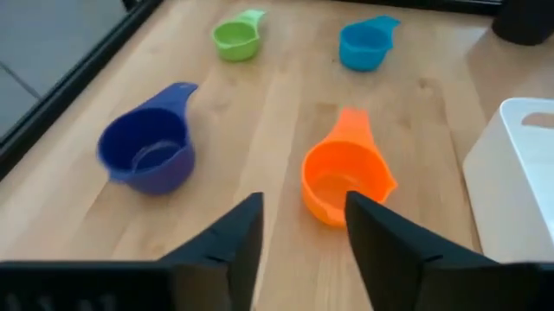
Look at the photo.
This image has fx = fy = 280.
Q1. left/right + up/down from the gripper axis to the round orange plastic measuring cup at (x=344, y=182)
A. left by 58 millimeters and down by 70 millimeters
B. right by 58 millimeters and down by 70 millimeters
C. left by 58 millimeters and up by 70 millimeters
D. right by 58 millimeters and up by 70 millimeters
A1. B. right by 58 millimeters and down by 70 millimeters

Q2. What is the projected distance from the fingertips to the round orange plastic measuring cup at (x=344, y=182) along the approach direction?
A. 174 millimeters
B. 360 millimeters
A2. A. 174 millimeters

